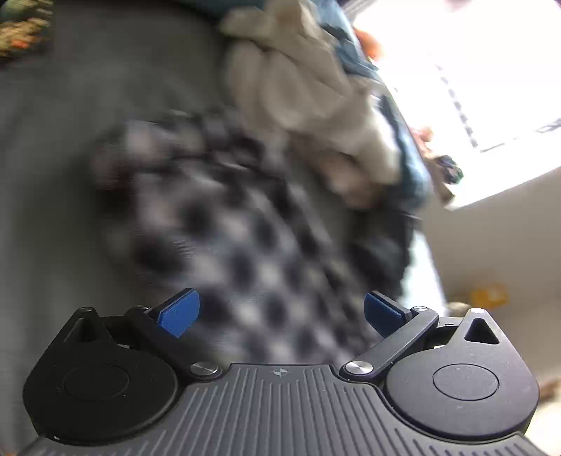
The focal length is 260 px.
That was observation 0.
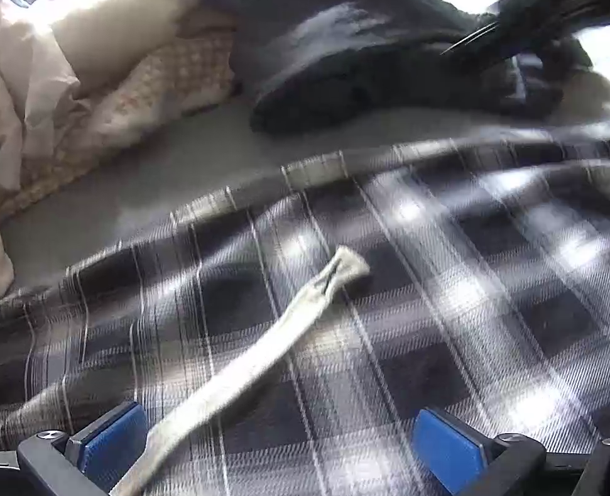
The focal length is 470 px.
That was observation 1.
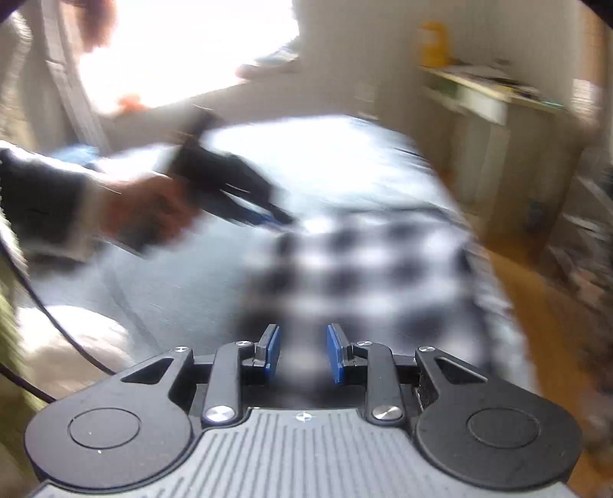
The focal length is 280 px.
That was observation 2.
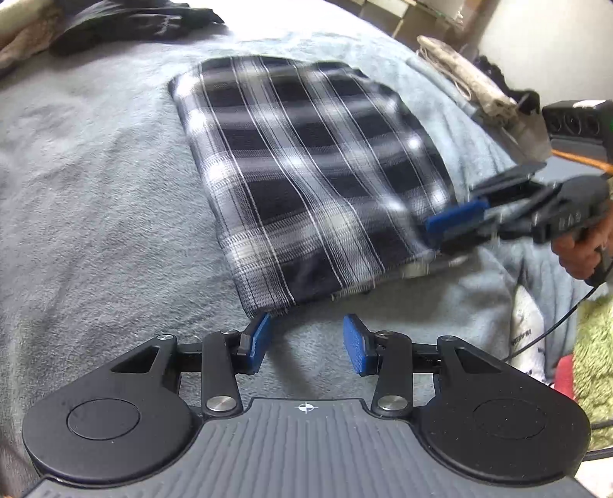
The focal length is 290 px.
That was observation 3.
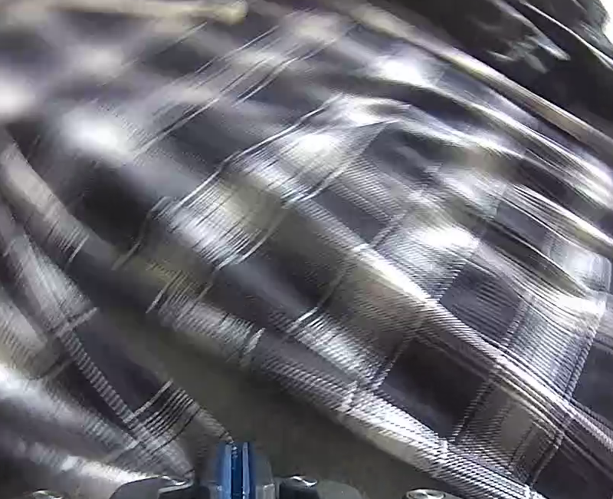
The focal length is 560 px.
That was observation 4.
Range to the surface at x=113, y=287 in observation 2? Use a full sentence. The estimated depth of the surface at x=113, y=287 in observation 2 from the camera is 0.417m.
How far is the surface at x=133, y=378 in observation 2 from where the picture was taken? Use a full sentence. Measured from the camera, the surface at x=133, y=378 in observation 2 is 0.064m away.
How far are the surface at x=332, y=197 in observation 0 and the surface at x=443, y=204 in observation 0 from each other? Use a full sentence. The distance from the surface at x=332, y=197 in observation 0 to the surface at x=443, y=204 in observation 0 is 1.527m.
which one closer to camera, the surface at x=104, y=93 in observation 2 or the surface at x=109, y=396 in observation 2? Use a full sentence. Checking the surface at x=104, y=93 in observation 2 against the surface at x=109, y=396 in observation 2, the one with less depth is the surface at x=109, y=396 in observation 2.
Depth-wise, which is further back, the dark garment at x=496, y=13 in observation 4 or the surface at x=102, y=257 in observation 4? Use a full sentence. Between the dark garment at x=496, y=13 in observation 4 and the surface at x=102, y=257 in observation 4, the greater distance from the camera belongs to the dark garment at x=496, y=13 in observation 4.
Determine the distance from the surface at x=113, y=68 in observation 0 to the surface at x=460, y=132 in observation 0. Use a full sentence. distance from the surface at x=113, y=68 in observation 0 to the surface at x=460, y=132 in observation 0 is roughly 2.362m
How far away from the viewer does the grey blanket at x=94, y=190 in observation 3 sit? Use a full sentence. The depth of the grey blanket at x=94, y=190 in observation 3 is 0.148m.
